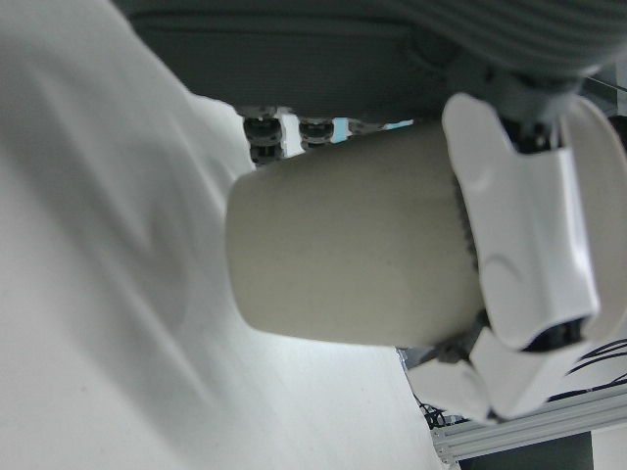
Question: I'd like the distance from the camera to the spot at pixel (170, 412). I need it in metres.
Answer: About 0.127 metres.

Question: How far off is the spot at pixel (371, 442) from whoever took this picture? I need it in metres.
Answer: About 0.355 metres.

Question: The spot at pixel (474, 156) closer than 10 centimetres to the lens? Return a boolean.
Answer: True

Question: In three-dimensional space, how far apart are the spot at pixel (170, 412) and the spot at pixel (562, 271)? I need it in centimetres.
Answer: About 10.6 centimetres.

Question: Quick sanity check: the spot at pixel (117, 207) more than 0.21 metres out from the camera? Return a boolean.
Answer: False

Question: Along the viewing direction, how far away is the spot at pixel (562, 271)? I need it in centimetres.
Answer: About 7.4 centimetres.

